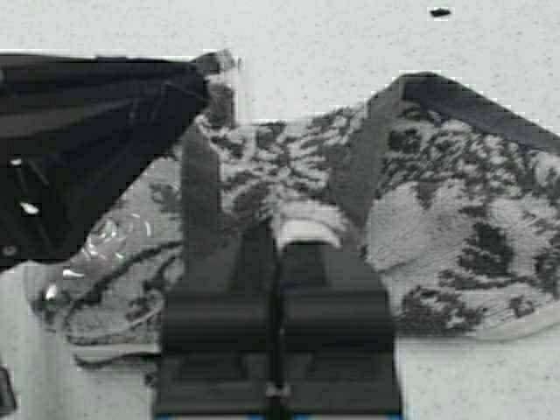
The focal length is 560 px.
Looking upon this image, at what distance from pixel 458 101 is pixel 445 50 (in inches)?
2.60

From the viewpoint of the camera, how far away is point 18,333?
301 mm

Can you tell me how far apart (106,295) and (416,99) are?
0.701ft

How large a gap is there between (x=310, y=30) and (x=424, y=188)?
176 millimetres

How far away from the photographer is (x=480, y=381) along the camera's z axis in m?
0.26

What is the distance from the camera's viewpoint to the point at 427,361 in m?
0.27

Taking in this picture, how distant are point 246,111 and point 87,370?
182 millimetres

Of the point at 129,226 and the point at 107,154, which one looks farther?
the point at 129,226

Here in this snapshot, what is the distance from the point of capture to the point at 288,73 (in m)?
0.39

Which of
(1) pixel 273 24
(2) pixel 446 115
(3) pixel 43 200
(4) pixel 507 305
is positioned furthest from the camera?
(1) pixel 273 24

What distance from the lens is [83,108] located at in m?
0.18

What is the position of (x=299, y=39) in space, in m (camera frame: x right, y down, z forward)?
(-0.002, -0.113, 0.413)

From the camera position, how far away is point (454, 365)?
268 mm

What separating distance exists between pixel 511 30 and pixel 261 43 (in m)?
0.18

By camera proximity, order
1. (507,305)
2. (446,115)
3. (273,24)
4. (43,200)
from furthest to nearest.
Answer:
(273,24) > (446,115) > (507,305) > (43,200)

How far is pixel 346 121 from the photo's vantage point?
0.35 metres

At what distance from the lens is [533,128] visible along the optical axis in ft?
1.06

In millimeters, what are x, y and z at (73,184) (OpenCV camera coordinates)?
(-78, -3, 191)

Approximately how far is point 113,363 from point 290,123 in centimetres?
17.2

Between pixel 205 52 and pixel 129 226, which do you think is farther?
pixel 205 52

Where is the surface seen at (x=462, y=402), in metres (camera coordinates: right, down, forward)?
(0.074, 0.097, 0.257)

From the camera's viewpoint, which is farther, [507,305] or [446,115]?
[446,115]

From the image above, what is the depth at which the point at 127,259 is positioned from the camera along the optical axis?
0.30 metres
